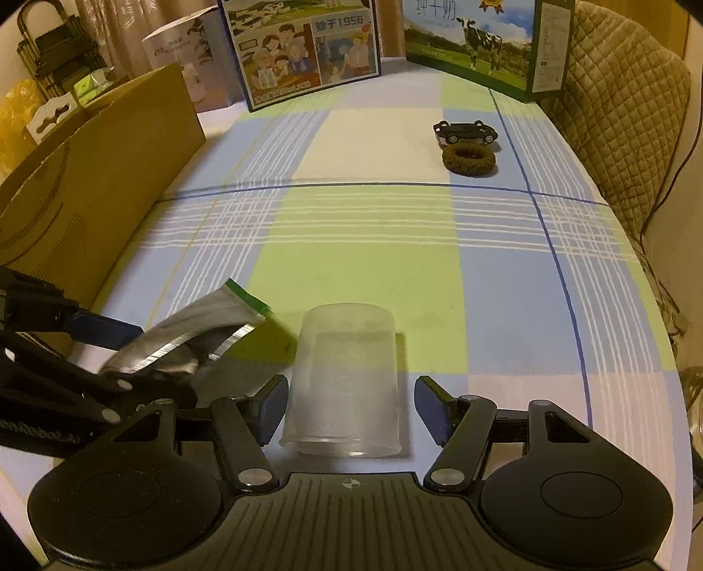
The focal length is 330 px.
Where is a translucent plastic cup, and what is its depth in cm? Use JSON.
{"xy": [342, 399], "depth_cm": 12.4}
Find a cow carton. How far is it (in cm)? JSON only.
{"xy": [511, 46], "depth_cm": 31.1}
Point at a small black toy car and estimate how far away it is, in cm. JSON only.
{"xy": [477, 131], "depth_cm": 28.1}
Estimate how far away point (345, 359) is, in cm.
13.6
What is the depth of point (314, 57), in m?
0.387
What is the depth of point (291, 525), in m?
0.046
